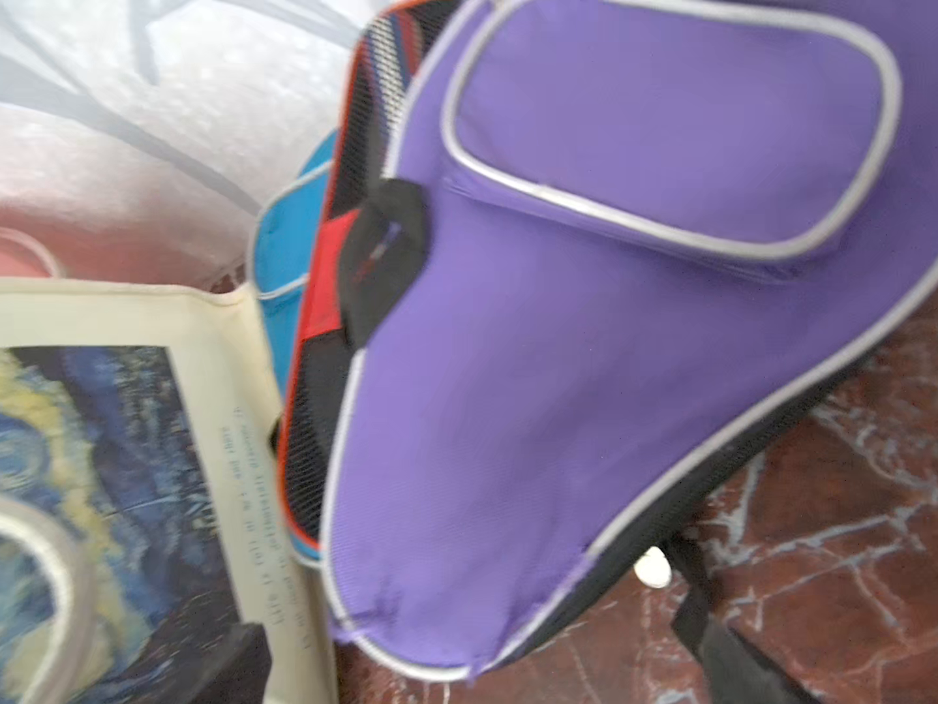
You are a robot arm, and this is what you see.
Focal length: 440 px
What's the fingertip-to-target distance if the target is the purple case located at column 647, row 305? 110 millimeters
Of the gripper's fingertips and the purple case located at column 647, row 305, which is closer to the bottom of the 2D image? the gripper's fingertips
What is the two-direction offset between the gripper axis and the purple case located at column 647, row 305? 55 millimeters right and 46 millimeters up
